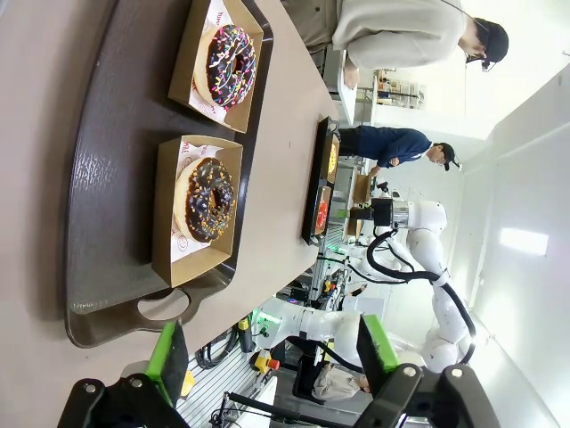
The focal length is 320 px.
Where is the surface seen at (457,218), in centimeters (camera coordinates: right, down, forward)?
(266.9, -0.2, 448.1)

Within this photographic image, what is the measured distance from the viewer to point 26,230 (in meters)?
0.171

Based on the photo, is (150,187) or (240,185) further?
(240,185)

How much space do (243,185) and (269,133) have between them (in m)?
0.165

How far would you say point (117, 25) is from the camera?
20.3cm

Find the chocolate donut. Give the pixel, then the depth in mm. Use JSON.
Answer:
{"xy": [207, 198], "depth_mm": 327}

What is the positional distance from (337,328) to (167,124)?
0.963 metres

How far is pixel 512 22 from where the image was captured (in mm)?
2692

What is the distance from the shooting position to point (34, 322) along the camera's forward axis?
0.180 metres

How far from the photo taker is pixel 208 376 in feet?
2.637

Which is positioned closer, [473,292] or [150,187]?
[150,187]

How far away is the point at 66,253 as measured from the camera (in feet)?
0.668

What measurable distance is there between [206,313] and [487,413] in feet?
1.398

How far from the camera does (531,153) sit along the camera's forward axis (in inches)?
105.79

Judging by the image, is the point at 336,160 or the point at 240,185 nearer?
the point at 240,185

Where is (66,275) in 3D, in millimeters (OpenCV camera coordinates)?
(-165, 43, 202)

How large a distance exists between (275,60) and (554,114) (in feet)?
10.541

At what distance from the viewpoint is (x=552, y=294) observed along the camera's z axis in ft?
6.364
